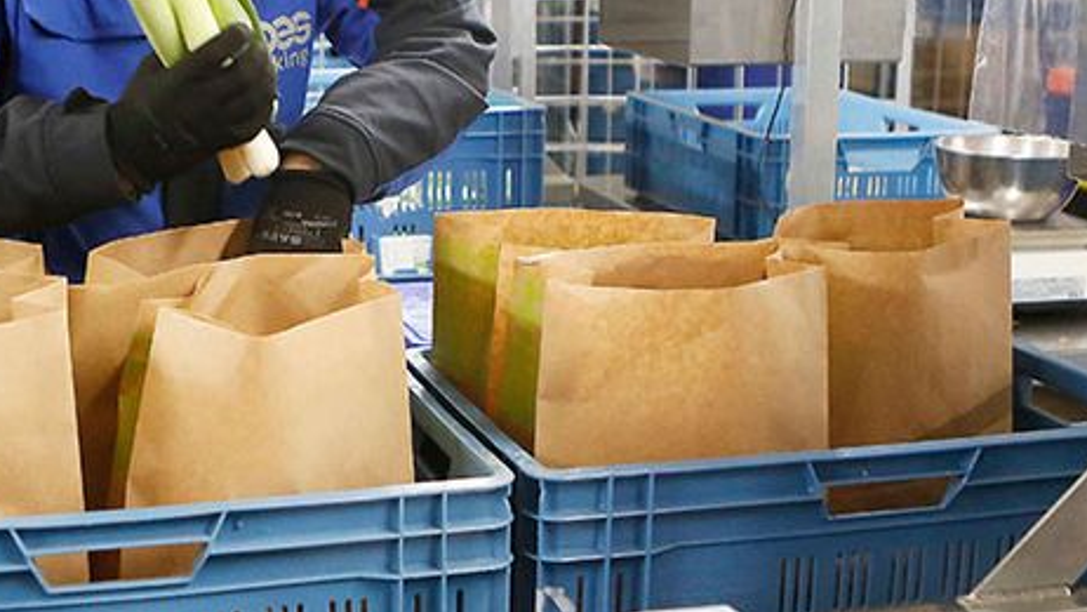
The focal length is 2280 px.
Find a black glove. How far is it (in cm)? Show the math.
Location: (191, 107)
Edge pixels: (116, 158), (269, 57)
Apparent size = √((269 - 116)² + (158 - 57)²) = 183 px
True size ≈ 16.5 cm
Depth = focal length · true size / apparent size = 2280 · 16.5 / 183 = 205.6 cm
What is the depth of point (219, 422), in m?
1.664
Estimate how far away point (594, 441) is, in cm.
176.3
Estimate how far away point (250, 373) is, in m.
1.667
